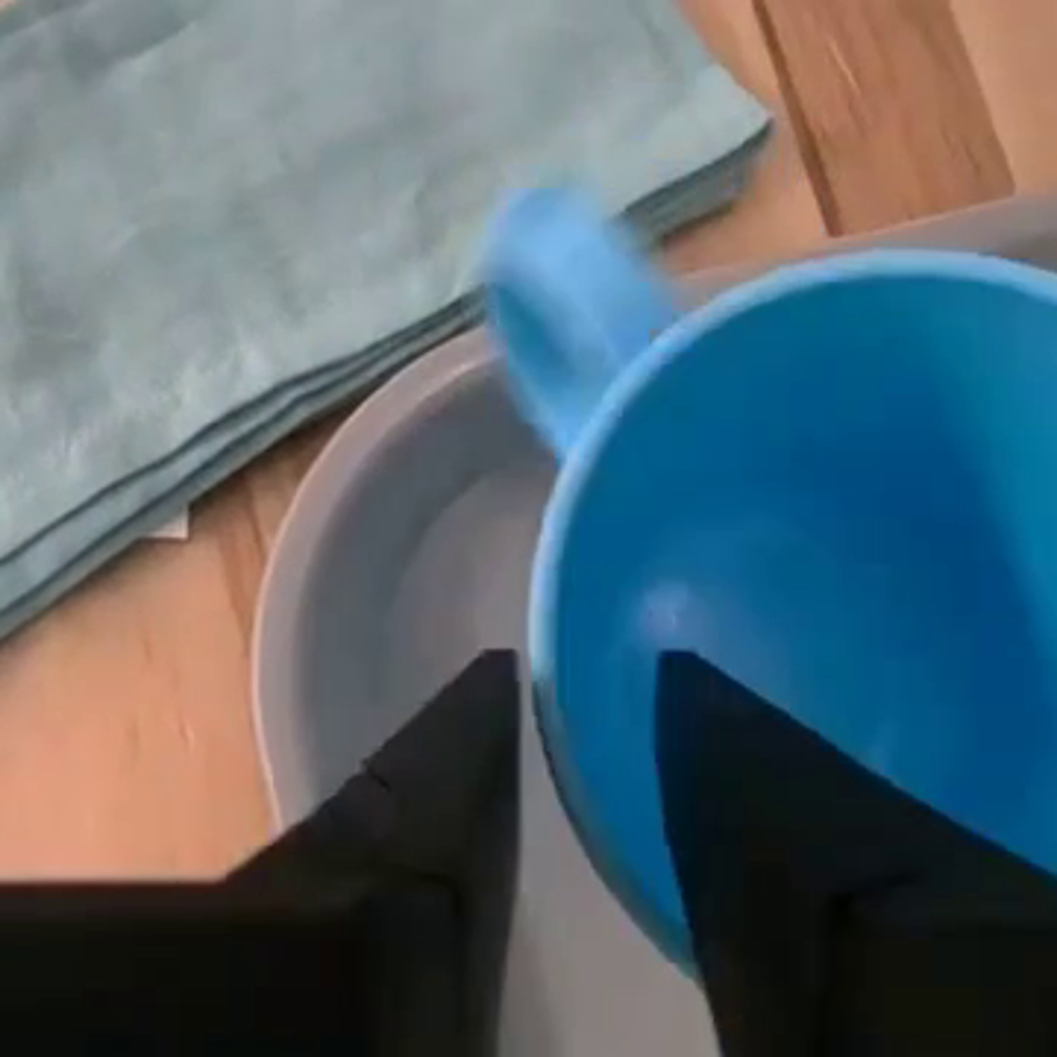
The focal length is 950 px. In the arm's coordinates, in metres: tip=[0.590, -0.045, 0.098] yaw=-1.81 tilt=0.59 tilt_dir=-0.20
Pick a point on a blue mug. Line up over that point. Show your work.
Blue mug: at (929, 497)
Going straight down, the gripper lands at: (595, 712)
Error right in the image: about 0.048 m
Error up in the image: about 0.029 m
Image right, in the arm's axes = (cos(yaw), sin(yaw)) = (cos(-1.81), sin(-1.81)) = (-0.237, -0.972)
Image up, in the arm's axes = (-sin(yaw), cos(yaw)) = (0.972, -0.237)
Move = error right * image right + error up * image up = 0.048 * (-0.237, -0.972) + 0.029 * (0.972, -0.237) = (0.017, -0.054) m
New position = tip + move = (0.590, -0.045) + (0.017, -0.054) = (0.607, -0.099) m
Length of the move = sqrt(0.017^2 + (-0.054)^2) = 0.057 m
Lined up before the move (within 0.02 m)? 0.057 >= 0.02, so no
